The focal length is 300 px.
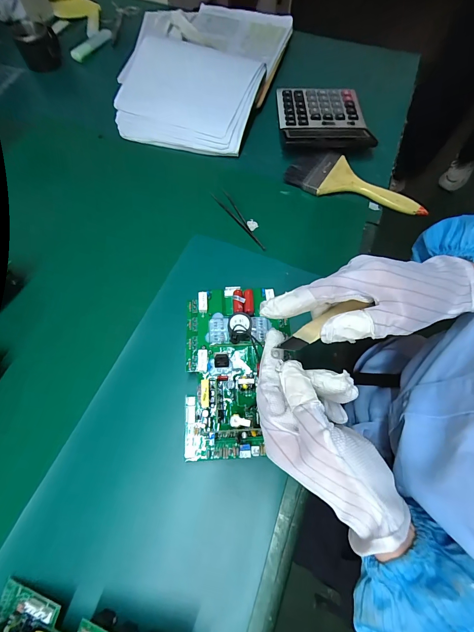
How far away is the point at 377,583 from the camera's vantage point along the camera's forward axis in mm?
206

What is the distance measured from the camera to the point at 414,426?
0.791ft

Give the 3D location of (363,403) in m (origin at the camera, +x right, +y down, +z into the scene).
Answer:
(0.168, 0.116, 0.402)

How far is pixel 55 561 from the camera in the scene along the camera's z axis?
0.29m

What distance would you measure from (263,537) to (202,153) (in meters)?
0.53

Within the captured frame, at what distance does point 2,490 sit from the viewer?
20.03 inches

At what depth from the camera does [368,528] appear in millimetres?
201

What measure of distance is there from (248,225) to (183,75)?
0.986 feet

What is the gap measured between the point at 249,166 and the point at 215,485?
1.518 ft

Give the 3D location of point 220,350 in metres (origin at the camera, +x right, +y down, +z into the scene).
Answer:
(-0.018, 0.037, 0.329)

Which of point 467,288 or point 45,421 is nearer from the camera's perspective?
point 467,288

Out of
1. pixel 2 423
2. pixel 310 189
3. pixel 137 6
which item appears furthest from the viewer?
pixel 137 6

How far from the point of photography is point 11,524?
19.29 inches

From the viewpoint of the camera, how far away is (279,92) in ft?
1.77

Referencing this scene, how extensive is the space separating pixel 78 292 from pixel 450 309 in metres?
0.68

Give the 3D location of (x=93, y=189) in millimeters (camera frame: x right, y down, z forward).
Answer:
(-286, -253, 593)

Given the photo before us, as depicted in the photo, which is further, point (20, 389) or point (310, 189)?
point (20, 389)

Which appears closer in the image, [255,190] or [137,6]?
[255,190]

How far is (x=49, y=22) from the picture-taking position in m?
0.69

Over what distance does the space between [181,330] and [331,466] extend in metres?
0.24

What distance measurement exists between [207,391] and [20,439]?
0.48 metres

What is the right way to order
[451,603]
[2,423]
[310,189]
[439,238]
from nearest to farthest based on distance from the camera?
[451,603] < [439,238] < [310,189] < [2,423]

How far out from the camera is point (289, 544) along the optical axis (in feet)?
0.93
